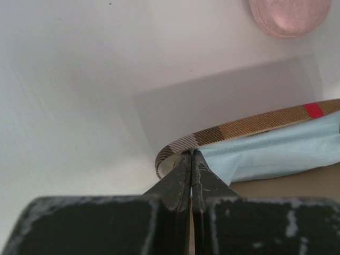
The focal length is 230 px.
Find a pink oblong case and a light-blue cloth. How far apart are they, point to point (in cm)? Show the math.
Pink oblong case: at (290, 16), depth ~ 16.5 cm
Light-blue cloth: at (282, 151), depth ~ 16.7 cm
Gap across the image ~ 9.8 cm
Depth gap = 16.7 - 16.5 = 0.2 cm
Total distance = sqrt(gap across the image**2 + depth gap**2) = sqrt(9.8**2 + 0.2**2) = 9.8 cm
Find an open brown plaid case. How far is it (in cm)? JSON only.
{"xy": [307, 183], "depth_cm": 17.5}
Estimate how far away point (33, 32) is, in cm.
16.5
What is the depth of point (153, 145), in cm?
18.5
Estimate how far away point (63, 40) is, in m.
0.169
